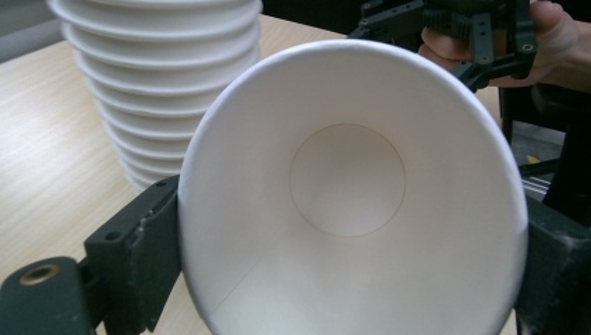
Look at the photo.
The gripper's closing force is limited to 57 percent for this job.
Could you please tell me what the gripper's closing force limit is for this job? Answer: The gripper's closing force is limited to 57 percent.
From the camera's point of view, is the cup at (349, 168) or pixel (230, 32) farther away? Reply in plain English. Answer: Pixel (230, 32) sits farther back.
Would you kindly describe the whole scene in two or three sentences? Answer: A white paper cup is held between dark gripper jaws, with its open rim facing the camera. Behind it, a stack of similar white cups stands on a light wooden table. At the upper right, a person's hand is next to a black mechanical device.
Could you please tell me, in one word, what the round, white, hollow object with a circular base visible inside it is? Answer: Cup
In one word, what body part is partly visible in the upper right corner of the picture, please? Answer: Hand
